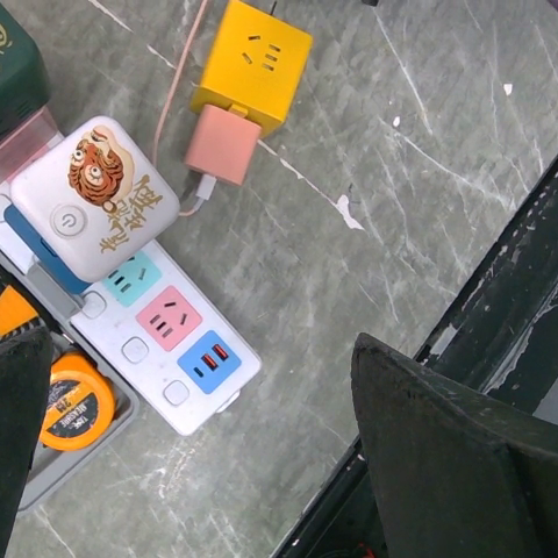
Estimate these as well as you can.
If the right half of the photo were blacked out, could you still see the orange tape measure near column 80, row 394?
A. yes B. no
A

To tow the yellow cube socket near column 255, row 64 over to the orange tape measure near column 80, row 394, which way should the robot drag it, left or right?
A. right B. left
B

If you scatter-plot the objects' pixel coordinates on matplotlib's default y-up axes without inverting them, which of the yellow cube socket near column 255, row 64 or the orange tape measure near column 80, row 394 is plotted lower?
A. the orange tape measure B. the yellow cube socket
B

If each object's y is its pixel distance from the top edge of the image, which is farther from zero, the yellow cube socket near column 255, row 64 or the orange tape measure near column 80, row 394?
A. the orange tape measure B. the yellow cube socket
A

